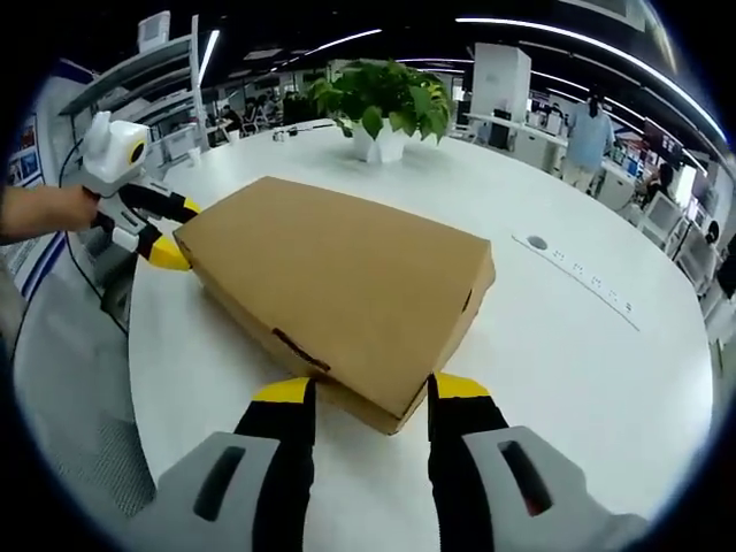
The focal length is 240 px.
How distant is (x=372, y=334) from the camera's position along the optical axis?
12.0 centimetres

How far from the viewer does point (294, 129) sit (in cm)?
103.0

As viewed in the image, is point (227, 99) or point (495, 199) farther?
point (227, 99)

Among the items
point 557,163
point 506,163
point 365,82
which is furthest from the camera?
point 557,163

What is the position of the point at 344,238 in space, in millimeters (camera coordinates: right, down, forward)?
(-19, -25, 181)

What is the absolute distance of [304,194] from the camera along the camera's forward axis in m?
0.242

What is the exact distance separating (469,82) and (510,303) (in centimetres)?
605.5

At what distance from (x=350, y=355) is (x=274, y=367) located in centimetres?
12.7

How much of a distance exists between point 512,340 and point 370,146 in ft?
1.811

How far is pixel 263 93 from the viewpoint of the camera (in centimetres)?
456.6

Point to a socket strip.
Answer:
(582, 280)

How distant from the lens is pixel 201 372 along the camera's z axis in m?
0.187

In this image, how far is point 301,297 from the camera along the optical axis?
141 mm

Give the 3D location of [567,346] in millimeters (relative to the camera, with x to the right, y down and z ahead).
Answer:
(223, 84, 196)

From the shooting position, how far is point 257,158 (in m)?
0.755

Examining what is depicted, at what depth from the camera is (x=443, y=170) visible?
0.571m

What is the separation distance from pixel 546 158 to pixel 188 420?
340.6 centimetres

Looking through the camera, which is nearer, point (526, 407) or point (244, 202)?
point (526, 407)
